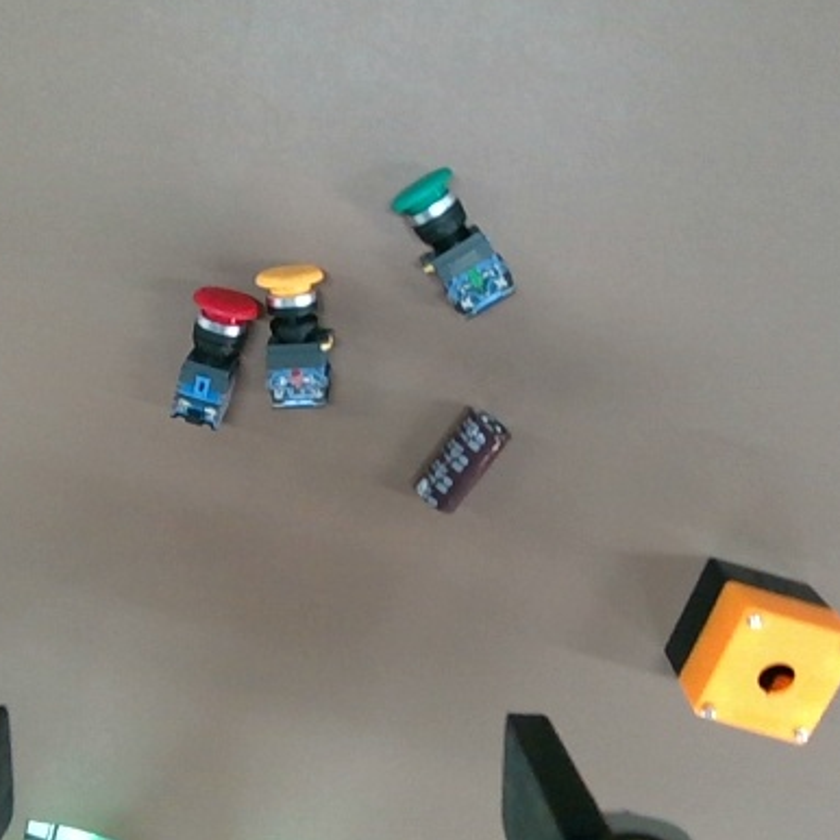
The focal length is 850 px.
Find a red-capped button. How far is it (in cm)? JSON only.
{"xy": [225, 305], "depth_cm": 47.7}
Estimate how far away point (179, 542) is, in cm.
56.6
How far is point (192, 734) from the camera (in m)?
0.619
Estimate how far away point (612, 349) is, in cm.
49.8
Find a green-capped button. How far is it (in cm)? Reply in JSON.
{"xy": [429, 186], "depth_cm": 45.0}
